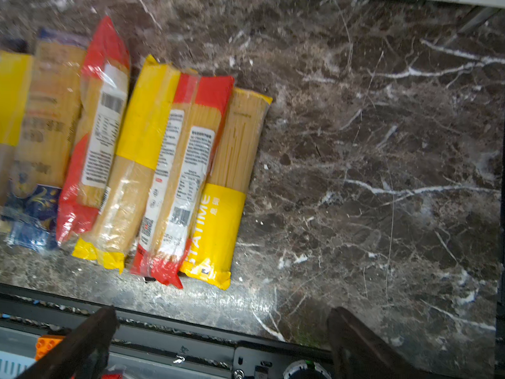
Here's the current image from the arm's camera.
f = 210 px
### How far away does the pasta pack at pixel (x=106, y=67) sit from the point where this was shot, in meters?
Approximately 0.294 m

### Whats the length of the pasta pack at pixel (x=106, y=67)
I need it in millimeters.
Approximately 270 mm

